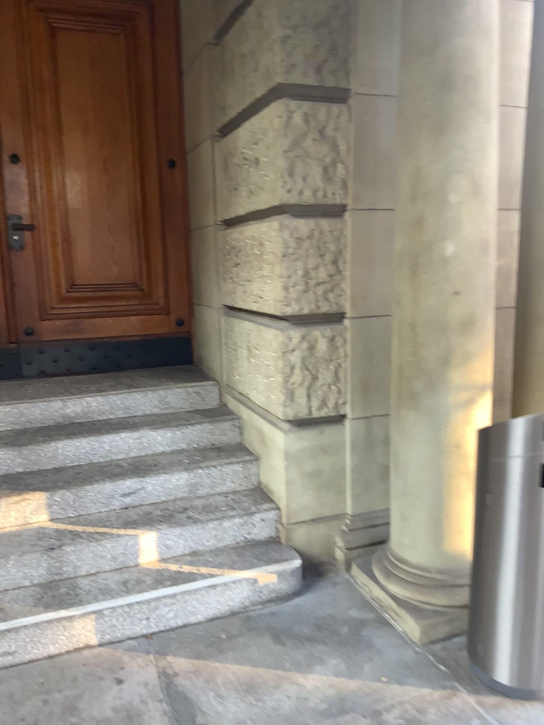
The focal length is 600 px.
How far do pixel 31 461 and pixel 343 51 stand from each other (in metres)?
2.54

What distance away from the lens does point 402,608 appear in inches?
101

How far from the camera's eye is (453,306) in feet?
7.81

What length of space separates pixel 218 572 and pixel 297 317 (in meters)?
1.23

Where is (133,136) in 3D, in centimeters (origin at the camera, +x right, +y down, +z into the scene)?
(-93, -147, 405)

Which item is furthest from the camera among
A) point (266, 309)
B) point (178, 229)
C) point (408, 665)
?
point (178, 229)

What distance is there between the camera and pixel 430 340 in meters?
2.42

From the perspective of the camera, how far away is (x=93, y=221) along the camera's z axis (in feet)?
13.2

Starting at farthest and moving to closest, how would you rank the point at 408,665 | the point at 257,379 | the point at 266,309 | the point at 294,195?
the point at 257,379 → the point at 266,309 → the point at 294,195 → the point at 408,665

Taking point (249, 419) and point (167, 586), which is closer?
point (167, 586)

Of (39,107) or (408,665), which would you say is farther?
(39,107)

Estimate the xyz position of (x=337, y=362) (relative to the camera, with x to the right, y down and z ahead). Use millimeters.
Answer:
(327, 39, 2965)

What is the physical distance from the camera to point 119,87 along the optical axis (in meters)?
3.97

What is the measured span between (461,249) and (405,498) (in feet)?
3.48

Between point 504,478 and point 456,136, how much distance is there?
128 cm

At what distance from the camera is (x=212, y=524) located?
117 inches

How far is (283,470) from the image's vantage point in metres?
2.96

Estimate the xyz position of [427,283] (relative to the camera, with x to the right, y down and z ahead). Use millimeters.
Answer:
(624, -283, 2391)

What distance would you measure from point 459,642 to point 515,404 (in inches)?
54.1

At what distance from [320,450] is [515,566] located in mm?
1147

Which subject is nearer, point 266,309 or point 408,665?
point 408,665

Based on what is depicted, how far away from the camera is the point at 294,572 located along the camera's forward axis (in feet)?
9.23

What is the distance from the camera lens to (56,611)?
2471 mm
